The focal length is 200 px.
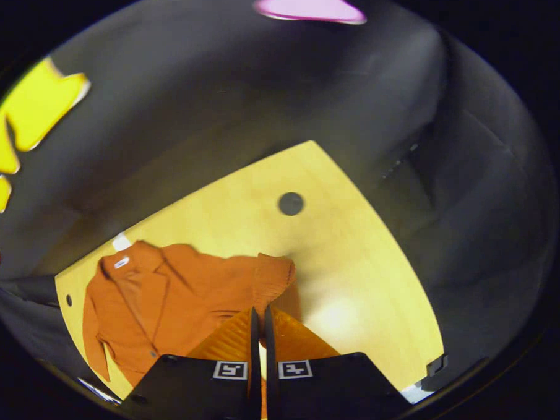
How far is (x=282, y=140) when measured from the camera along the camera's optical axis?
1.418ft

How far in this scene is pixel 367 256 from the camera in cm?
33.1

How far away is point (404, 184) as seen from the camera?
2.222 ft

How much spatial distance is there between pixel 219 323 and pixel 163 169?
0.347 m

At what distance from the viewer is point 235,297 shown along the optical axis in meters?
0.322

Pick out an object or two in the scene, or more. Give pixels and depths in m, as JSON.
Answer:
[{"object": "table", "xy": [291, 203], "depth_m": 0.404}]

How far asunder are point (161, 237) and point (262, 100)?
15.62 inches

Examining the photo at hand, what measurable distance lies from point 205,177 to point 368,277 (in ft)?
1.358

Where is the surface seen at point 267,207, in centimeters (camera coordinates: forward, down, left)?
(40.8, -0.6, 2.6)

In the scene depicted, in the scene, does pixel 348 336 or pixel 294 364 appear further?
pixel 348 336

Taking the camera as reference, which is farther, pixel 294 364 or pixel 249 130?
pixel 249 130

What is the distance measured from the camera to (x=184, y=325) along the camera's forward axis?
28.0 cm

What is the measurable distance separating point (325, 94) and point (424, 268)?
831 millimetres

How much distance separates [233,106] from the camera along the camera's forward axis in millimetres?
289

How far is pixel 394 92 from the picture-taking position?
353mm

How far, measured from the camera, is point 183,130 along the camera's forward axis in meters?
0.281

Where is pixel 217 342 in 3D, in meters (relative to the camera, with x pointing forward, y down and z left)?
(0.079, 0.080, 0.031)
